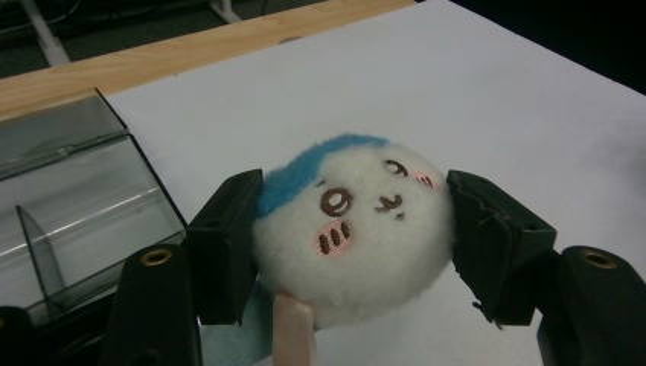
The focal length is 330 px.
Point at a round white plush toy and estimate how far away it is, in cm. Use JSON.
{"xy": [352, 237], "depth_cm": 7.1}
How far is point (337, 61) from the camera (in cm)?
33.8
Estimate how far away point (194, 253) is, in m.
0.07
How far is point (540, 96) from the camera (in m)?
0.34
